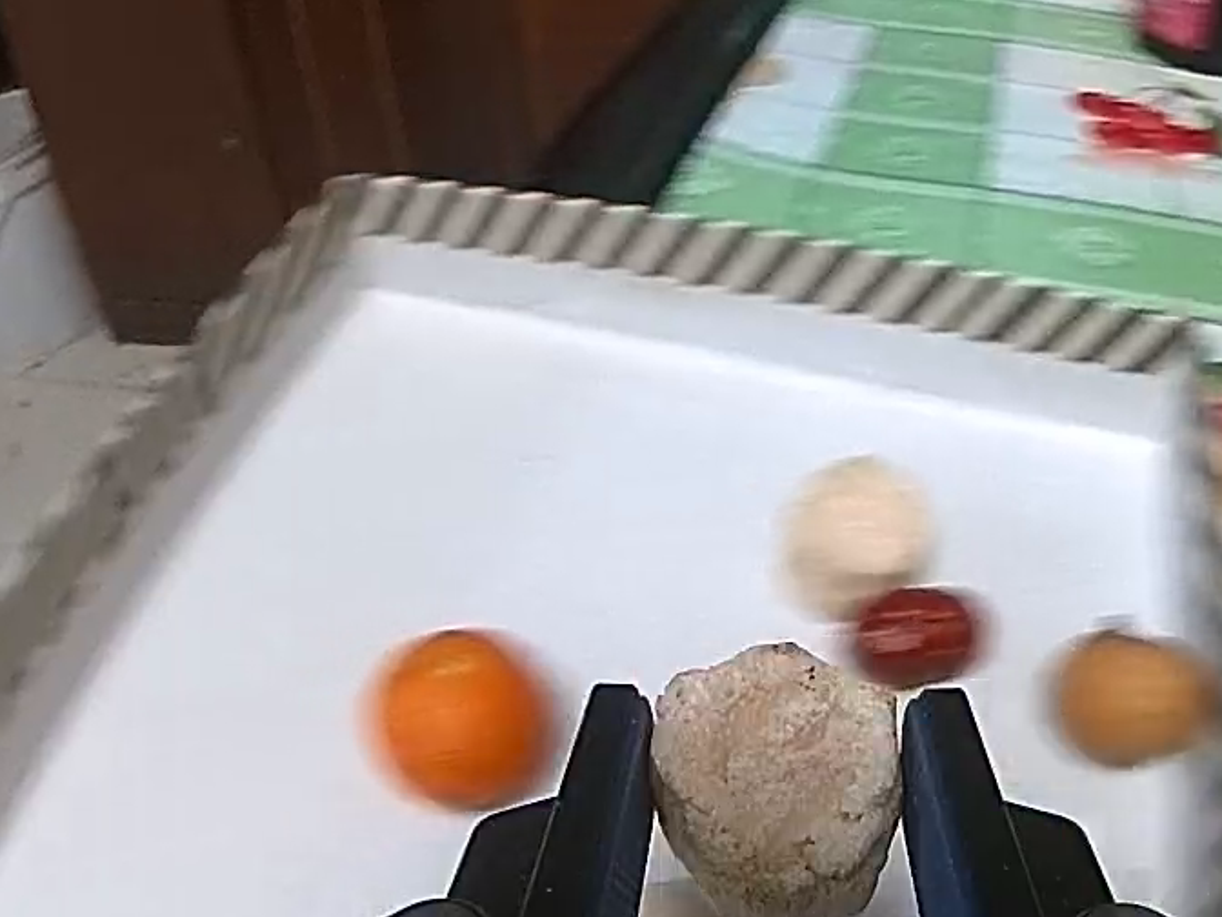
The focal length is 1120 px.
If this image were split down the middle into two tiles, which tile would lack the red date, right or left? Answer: left
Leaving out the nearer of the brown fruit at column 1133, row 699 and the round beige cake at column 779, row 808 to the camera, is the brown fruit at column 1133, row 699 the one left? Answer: yes
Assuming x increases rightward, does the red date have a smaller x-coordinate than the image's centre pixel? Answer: no
